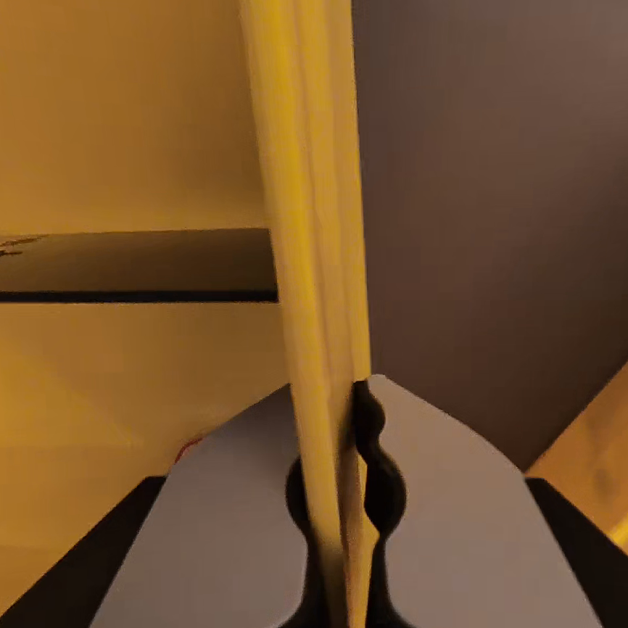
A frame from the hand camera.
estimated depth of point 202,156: 179 mm.
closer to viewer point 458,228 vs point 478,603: Point 478,603.
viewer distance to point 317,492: 91 mm.
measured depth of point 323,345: 92 mm.
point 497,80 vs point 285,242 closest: Point 285,242.
